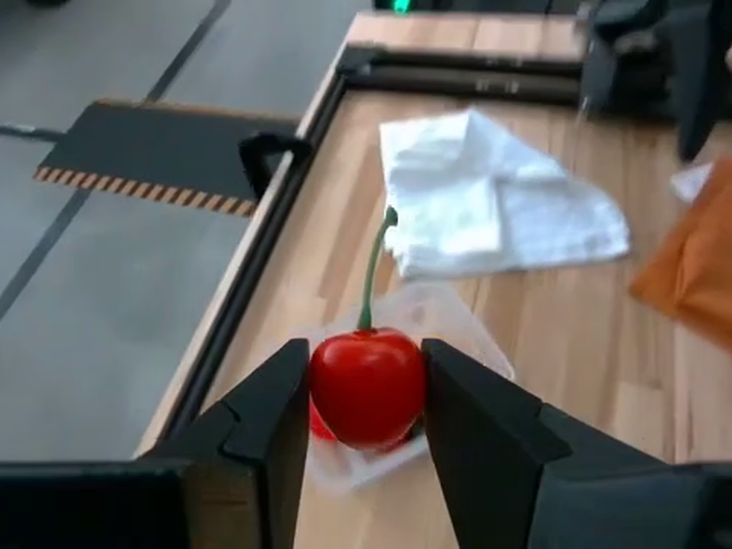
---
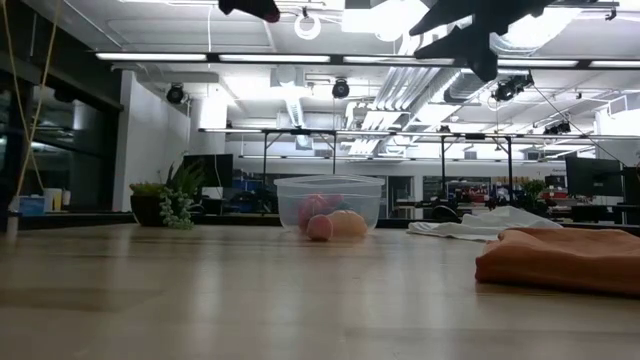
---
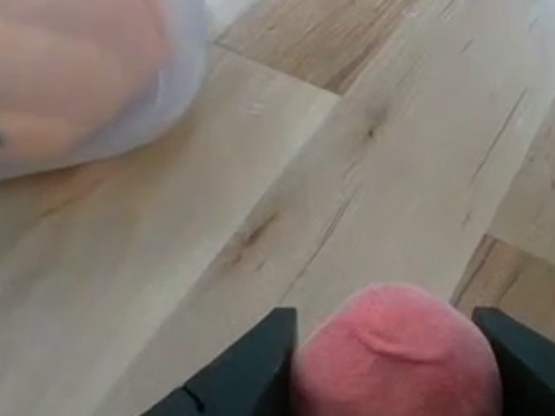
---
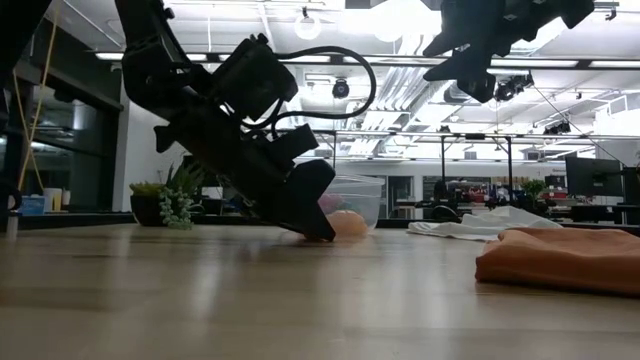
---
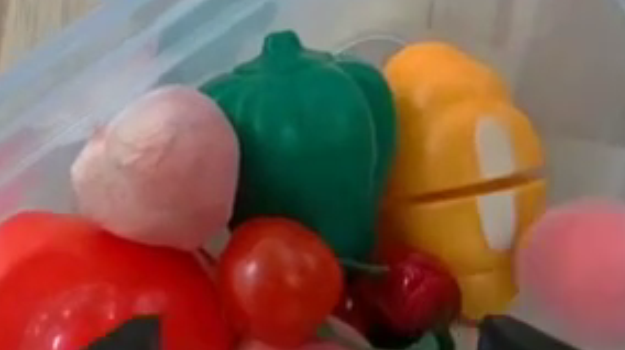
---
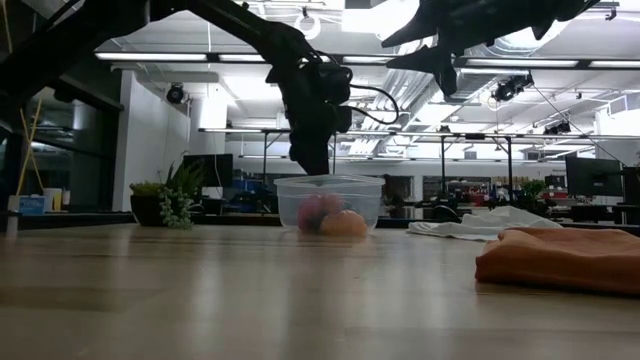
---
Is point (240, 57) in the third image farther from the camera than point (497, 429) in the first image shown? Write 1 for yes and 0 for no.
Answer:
1
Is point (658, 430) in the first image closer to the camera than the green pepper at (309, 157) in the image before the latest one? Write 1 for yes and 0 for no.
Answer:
0
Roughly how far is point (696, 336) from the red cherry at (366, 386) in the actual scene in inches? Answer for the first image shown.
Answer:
about 18.8 inches
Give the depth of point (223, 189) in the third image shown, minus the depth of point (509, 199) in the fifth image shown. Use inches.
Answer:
-1.5 inches
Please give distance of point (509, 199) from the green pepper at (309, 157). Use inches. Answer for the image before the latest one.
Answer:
about 2.0 inches
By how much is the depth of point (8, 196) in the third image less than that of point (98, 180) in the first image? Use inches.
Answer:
70.9 inches
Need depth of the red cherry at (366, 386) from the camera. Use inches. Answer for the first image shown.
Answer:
about 3.6 inches
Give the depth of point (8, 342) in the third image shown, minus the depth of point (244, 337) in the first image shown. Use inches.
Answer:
-15.5 inches
